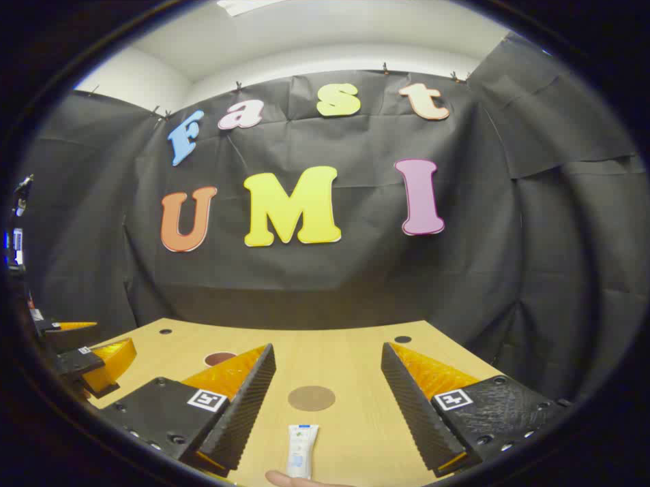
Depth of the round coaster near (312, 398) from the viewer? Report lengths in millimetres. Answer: 328 millimetres
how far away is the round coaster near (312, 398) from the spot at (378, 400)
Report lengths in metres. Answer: 0.13 metres
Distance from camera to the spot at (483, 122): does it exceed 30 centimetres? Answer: yes
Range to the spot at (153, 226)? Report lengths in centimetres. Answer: 82 centimetres
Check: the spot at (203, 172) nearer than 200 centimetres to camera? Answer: yes
